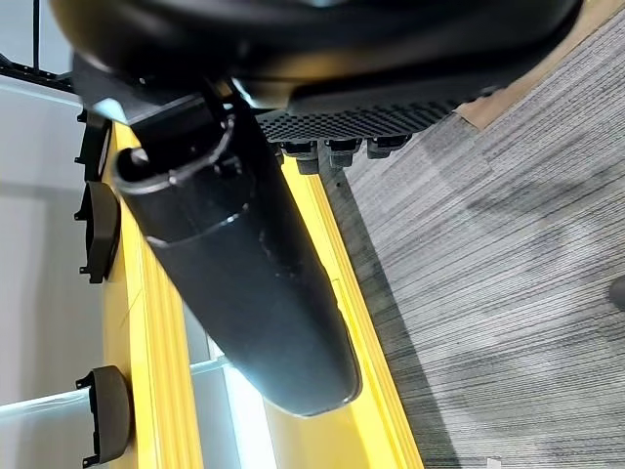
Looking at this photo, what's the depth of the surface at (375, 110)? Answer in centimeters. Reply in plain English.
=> The surface at (375, 110) sits about 6.3 cm away.
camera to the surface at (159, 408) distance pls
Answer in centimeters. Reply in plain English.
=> It's 36.5 cm away.
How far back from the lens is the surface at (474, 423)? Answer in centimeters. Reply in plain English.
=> Depth: 61.6 cm.
